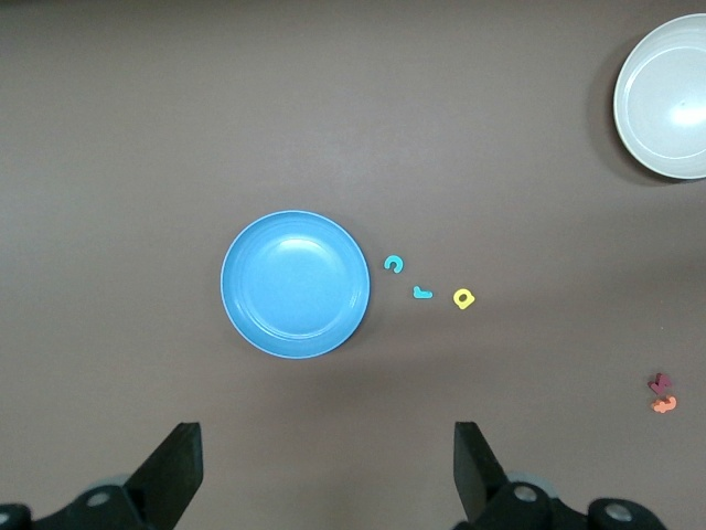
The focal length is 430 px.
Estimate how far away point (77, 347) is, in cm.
61.0
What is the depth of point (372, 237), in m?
0.580
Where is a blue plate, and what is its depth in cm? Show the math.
Pixel: (296, 284)
Endpoints: (221, 284), (370, 284)
Size in pixels = 370 - 221 = 149 px
True size ≈ 20.0 cm
Distance from the camera = focal length · true size / size in pixels = 430 · 20.0 / 149 = 57.7 cm
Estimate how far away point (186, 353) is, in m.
0.606
